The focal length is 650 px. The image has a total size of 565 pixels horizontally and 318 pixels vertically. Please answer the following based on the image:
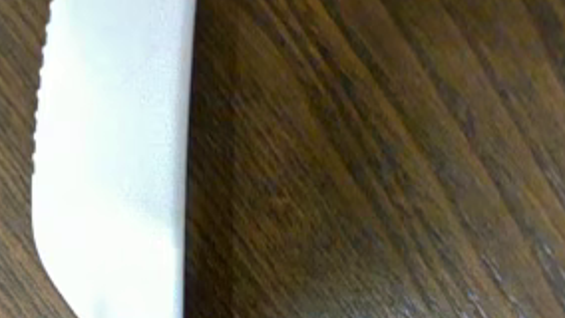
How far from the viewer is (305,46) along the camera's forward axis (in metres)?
0.088

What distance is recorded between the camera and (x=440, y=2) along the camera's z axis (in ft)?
0.289

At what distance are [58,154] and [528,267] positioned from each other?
0.220ft

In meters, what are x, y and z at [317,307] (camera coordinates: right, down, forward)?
(0.005, 0.022, 0.096)

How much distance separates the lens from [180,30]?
3.31 inches

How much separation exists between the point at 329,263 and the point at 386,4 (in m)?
0.036

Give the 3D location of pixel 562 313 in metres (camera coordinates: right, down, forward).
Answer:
(0.038, 0.022, 0.099)

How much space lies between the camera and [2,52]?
3.36 inches

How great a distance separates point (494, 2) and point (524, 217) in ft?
0.096

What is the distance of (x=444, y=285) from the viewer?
9.7cm

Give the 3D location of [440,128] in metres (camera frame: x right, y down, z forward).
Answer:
(0.020, -0.004, 0.092)

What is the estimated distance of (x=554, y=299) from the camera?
9.9 cm

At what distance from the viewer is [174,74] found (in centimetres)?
8.5

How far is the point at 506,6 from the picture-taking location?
89 millimetres

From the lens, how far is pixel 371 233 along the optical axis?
94 millimetres

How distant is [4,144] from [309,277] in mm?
48
